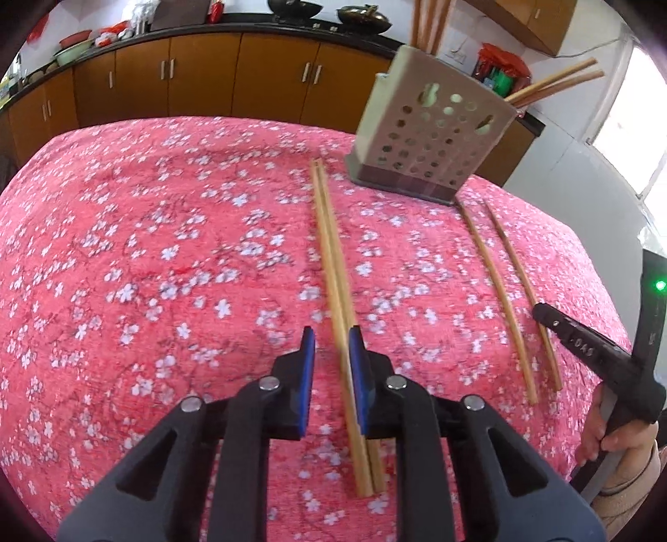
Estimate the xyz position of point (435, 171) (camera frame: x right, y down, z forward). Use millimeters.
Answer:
(104, -102, 230)

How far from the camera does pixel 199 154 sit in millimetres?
205

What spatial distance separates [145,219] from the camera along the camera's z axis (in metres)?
0.15

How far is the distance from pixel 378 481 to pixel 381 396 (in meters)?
0.07

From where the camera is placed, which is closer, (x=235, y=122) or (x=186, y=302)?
(x=186, y=302)

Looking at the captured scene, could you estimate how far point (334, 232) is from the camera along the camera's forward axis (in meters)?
0.18

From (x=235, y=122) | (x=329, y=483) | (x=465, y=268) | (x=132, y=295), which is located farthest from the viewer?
(x=235, y=122)

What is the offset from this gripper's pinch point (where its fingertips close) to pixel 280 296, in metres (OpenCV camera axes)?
(-0.030, -0.021, 0.015)

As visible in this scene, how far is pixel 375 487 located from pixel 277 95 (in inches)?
55.64

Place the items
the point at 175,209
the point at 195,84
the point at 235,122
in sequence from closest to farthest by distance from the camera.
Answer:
the point at 175,209 < the point at 235,122 < the point at 195,84

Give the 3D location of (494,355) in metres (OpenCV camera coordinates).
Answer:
(0.124, 0.063, 0.160)

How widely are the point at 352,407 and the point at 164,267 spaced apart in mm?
135

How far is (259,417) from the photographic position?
2.43 inches

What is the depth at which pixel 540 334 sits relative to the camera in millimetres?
189

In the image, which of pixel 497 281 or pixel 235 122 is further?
pixel 235 122

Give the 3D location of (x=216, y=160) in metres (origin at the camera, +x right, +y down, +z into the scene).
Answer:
(-0.108, -0.104, 0.206)

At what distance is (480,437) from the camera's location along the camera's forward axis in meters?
0.05

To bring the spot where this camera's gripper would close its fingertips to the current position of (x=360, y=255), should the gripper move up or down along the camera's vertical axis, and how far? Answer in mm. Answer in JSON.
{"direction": "up", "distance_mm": 47}

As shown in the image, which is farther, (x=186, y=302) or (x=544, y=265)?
(x=544, y=265)

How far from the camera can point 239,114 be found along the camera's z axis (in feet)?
3.63

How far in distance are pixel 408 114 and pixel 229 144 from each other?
0.575ft

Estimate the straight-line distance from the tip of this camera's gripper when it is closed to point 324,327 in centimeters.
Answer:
1.2

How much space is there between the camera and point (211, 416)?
2.58 inches

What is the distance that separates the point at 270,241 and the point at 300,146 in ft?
0.47

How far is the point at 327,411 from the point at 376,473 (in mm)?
43

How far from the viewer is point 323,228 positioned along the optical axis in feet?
0.60

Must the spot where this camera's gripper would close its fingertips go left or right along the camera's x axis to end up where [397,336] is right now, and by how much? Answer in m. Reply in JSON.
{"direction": "right", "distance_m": 0.040}
